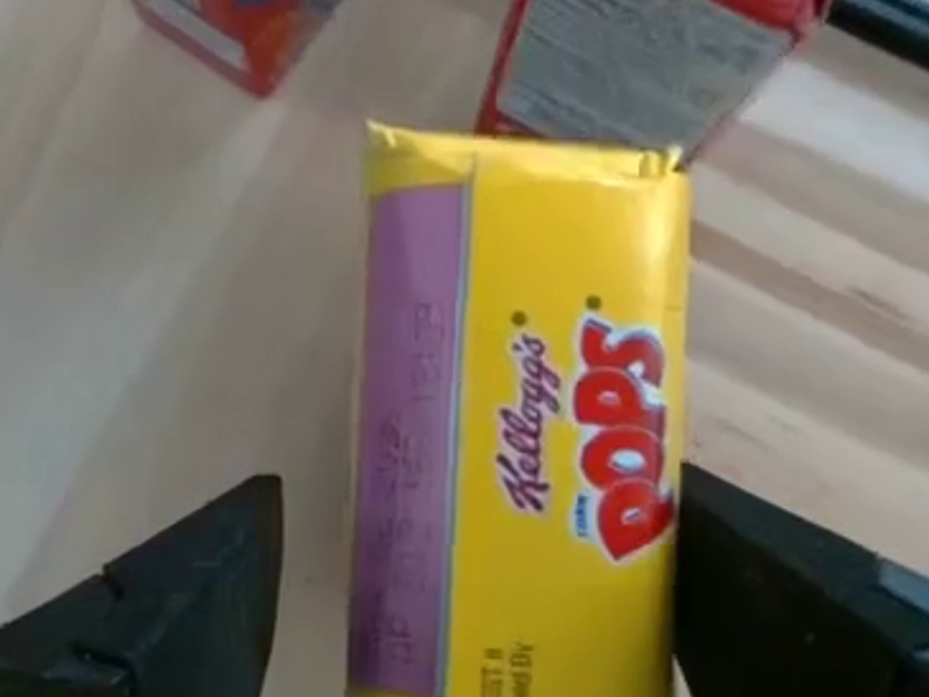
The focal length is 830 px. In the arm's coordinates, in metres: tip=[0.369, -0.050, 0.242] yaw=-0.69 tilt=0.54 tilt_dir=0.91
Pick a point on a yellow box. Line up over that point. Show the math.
Yellow box: at (523, 454)
Spot straight below the gripper: (474, 492)
Offset right in the image ≈ 0.003 m
Offset up in the image ≈ 0.004 m
Image right, in the arm's axes = (cos(yaw), sin(yaw)) = (cos(-0.69), sin(-0.69)) = (0.771, -0.637)
Image up, in the arm's axes = (-sin(yaw), cos(yaw)) = (0.637, 0.771)
Move = offset right × image right + offset up × image up = 0.003 × (0.771, -0.637) + 0.004 × (0.637, 0.771) = (0.005, 0.001) m
Target = tip + move = (0.369, -0.050) + (0.005, 0.001) = (0.374, -0.049) m
Distance to move = √(0.005² + 0.001²) = 0.005 m
Lined up before the move (within 0.02 m)? 0.005 < 0.02, so yes
